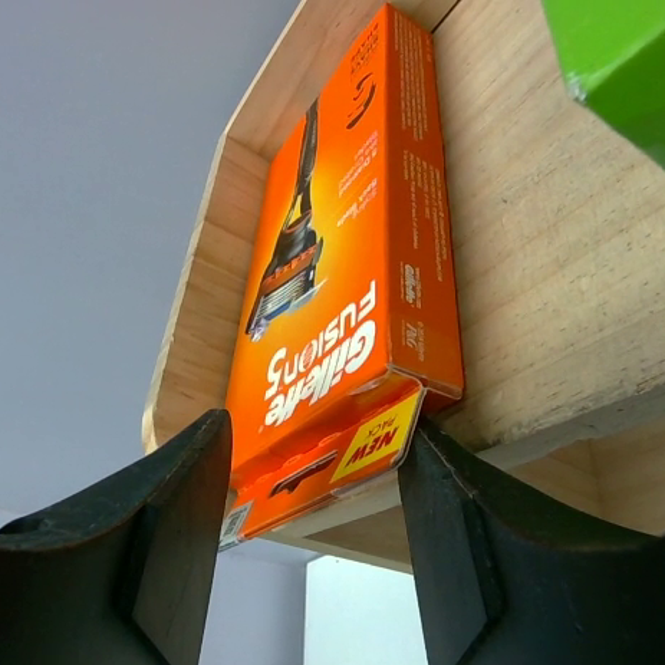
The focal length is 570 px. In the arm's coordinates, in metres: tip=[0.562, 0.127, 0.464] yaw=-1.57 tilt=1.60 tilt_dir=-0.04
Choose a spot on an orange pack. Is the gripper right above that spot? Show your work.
Orange pack: at (351, 336)
Where the gripper would land: (319, 419)
Error right in the picture ~ 0.018 m
Error up in the picture ~ 0.017 m
Picture right, in the arm's axes = (cos(yaw), sin(yaw)) = (cos(-1.57), sin(-1.57)) = (0.001, -1.000)
Picture up, in the arm's axes = (-sin(yaw), cos(yaw)) = (1.000, 0.001)
Move = error right * picture right + error up * picture up = 0.018 * (0.001, -1.000) + 0.017 * (1.000, 0.001) = (0.017, -0.018) m
Goal = tip + move = (0.562, 0.127) + (0.017, -0.018) = (0.579, 0.109) m
Distance to move = sqrt(0.017**2 + (-0.018)**2) = 0.025 m
Lined up (within 0.02 m)? 0.025 >= 0.02, so no
